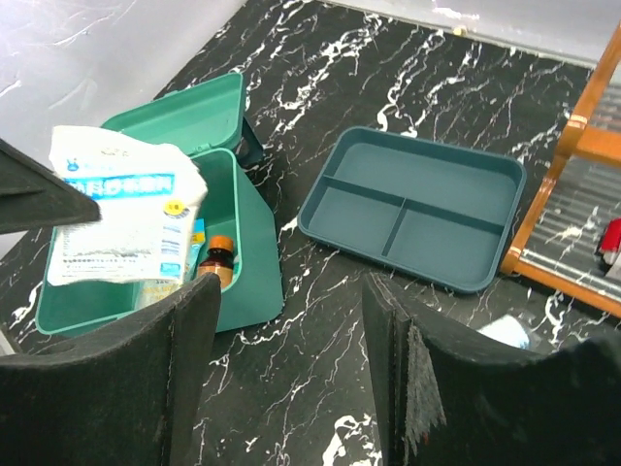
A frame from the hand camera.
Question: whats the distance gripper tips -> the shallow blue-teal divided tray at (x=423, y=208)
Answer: Around 302 mm

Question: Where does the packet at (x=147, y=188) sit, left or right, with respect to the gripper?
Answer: Left

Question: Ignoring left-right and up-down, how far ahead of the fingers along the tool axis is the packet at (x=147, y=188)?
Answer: Around 119 mm

